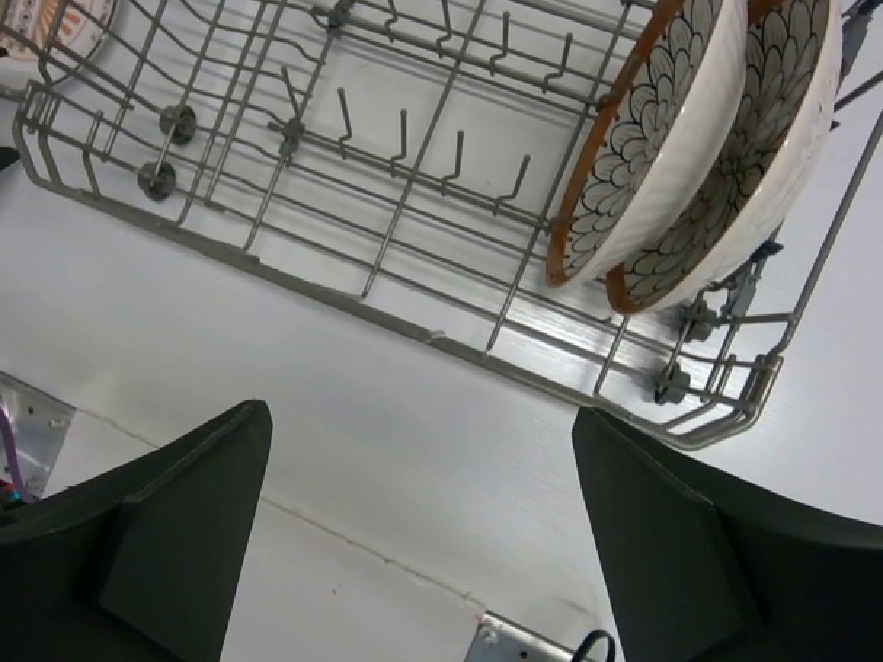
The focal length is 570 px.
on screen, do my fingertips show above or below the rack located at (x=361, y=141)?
Below.

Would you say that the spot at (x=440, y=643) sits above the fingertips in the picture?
Nope.

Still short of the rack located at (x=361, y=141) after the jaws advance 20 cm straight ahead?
Yep.

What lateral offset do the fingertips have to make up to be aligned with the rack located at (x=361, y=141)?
Left: 5.1 cm.

